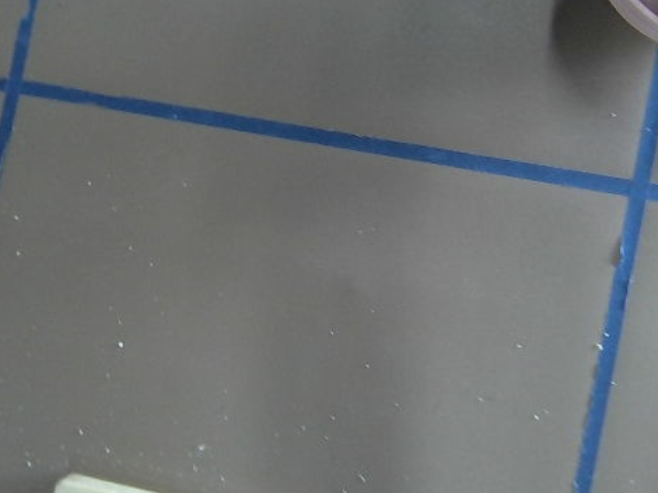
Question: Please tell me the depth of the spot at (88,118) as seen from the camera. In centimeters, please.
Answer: Around 42.8 cm

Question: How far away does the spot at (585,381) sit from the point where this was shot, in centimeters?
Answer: Around 38.0 cm

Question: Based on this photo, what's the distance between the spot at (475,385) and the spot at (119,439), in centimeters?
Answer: Around 22.8 cm

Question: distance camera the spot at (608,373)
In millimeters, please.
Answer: Around 378 mm

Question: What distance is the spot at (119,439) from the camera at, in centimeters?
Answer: Around 42.7 cm

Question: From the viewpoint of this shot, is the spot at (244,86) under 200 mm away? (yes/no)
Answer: No

